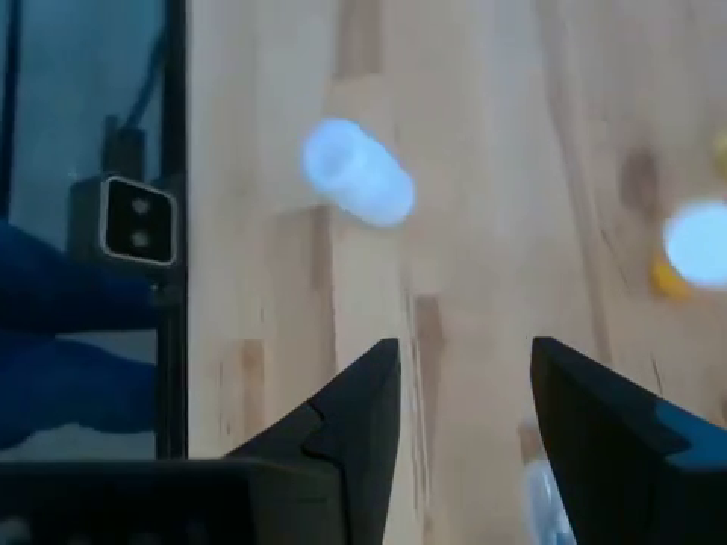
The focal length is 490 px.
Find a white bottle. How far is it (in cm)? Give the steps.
Position in the image: (359, 176)
Endpoints: (334, 204), (382, 147)
Size in the image = √((382 − 334)² + (204 − 147)²) = 75 px
True size ≈ 3.1 cm
Depth = focal length × true size / size in the image = 490 × 3.1 / 75 = 20.3 cm
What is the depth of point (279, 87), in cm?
28.3
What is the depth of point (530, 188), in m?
0.232
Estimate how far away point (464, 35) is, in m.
0.253
